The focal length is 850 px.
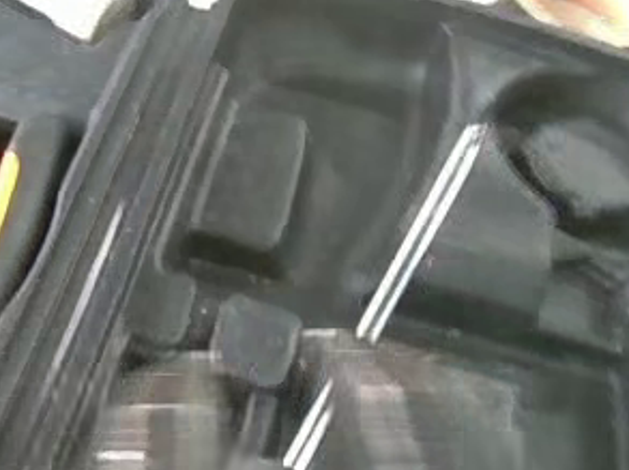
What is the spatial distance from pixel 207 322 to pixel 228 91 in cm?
6.9

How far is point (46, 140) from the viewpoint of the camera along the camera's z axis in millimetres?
187

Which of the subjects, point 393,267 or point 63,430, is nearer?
point 63,430

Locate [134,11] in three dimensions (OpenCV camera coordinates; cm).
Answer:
(-4.8, -6.0, 22.9)

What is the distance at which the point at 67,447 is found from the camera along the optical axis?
14.5 cm

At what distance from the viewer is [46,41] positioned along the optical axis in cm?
21.1

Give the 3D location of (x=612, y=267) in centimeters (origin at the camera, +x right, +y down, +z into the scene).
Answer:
(7.0, 0.8, 21.2)

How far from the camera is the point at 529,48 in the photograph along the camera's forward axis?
24.6 centimetres

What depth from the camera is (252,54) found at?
0.745 ft

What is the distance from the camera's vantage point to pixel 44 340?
151mm

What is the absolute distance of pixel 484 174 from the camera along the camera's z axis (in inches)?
8.42

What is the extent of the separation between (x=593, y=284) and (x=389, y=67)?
8.2cm

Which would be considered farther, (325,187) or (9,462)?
(325,187)

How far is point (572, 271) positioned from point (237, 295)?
0.083m

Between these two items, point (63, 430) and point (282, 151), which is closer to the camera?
point (63, 430)

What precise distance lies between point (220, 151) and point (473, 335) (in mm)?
73

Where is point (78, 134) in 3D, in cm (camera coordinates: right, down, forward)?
(-5.4, -2.4, 19.3)

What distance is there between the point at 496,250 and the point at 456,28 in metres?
0.075

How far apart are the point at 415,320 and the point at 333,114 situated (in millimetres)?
63

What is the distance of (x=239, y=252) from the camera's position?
18.9 centimetres

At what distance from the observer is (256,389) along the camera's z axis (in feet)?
0.545
